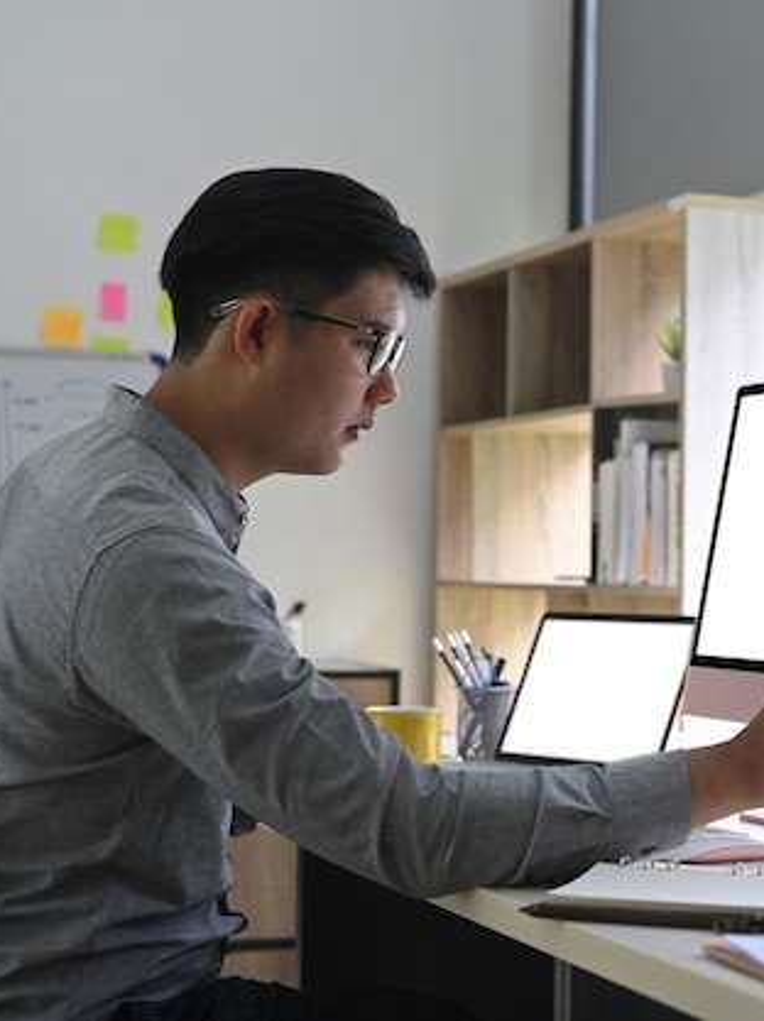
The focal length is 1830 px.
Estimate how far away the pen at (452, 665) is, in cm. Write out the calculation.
Edge pixels: (435, 636), (467, 688)
Actual size across the view ≈ 8.9 cm
Size in the image = √((467 - 435)² + (688 - 636)²) = 61 px
Distance from the camera = focal length × actual size / size in the image = 1830 × 8.9 / 61 = 267.0 cm
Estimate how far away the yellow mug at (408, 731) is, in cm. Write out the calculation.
Edge pixels: (365, 712), (440, 712)
Actual size across the view ≈ 9.3 cm
Size in the image = 440 - 365 = 75 px
Distance from the camera = focal length × actual size / size in the image = 1830 × 9.3 / 75 = 226.9 cm
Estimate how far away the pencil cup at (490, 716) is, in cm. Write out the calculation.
Edge pixels: (487, 685), (487, 759)
Actual size across the view ≈ 10.4 cm
Size in the image = 759 - 685 = 74 px
Distance from the camera = focal length × actual size / size in the image = 1830 × 10.4 / 74 = 257.2 cm
